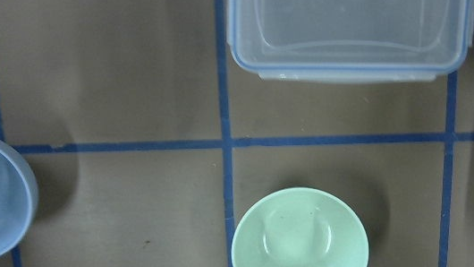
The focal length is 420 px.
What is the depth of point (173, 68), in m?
0.434
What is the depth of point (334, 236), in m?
0.454
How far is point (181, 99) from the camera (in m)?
0.439
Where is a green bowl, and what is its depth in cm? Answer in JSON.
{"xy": [300, 247], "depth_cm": 46.3}
